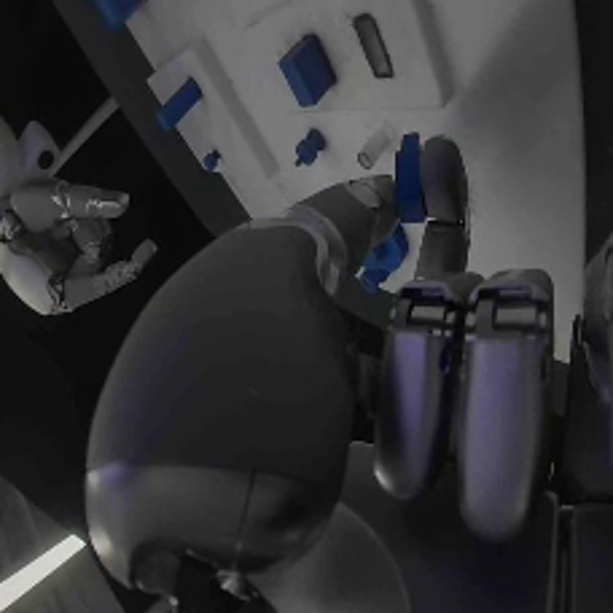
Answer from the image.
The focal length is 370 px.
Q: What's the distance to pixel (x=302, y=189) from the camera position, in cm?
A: 30.1
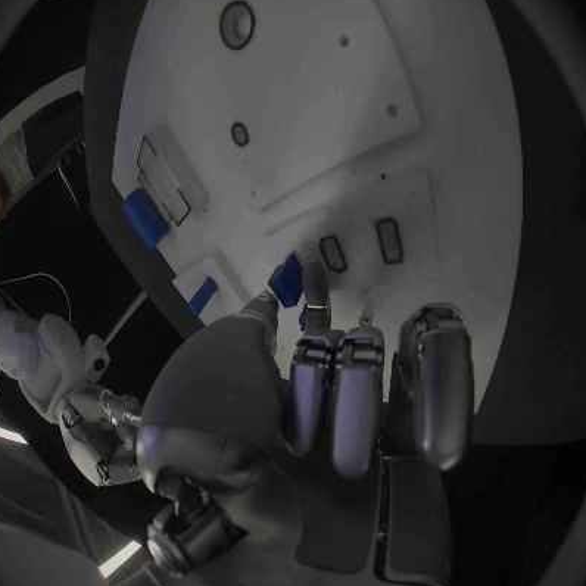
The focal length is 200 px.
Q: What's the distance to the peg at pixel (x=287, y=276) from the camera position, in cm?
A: 13.8
